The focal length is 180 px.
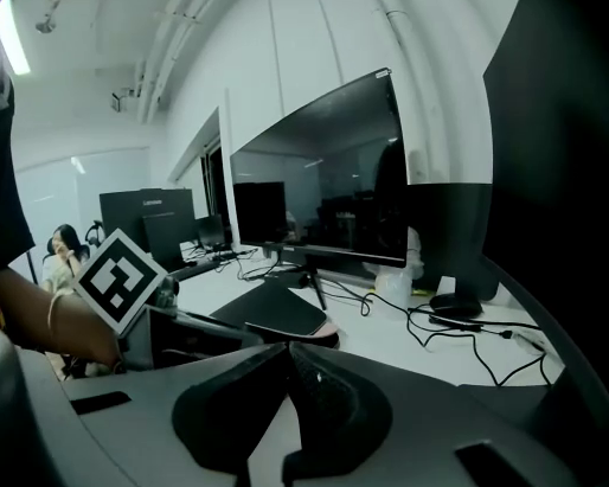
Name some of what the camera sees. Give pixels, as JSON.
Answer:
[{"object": "mat", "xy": [273, 307]}]

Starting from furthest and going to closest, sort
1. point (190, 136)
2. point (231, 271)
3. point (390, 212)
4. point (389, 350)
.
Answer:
point (190, 136) > point (231, 271) > point (390, 212) > point (389, 350)

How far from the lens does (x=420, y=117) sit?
354mm

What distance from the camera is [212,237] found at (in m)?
1.214

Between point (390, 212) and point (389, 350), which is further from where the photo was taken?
point (390, 212)

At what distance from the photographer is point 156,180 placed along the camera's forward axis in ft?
8.258

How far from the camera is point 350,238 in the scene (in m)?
0.373

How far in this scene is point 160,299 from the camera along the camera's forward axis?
133 mm

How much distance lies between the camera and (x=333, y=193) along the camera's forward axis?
37.6cm

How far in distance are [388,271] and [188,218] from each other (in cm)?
111.6

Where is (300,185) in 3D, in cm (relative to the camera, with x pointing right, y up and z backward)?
(-0.9, 14.3, -43.4)

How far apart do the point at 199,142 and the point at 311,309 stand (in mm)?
2073

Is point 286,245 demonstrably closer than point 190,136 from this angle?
Yes

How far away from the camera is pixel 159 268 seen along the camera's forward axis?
0.117m

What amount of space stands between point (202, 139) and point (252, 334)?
206.2cm

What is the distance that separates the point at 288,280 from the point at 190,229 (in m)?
0.850

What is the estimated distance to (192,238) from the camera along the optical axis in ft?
3.370

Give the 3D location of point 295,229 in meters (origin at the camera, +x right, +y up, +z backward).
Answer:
(-0.023, 0.038, -0.480)
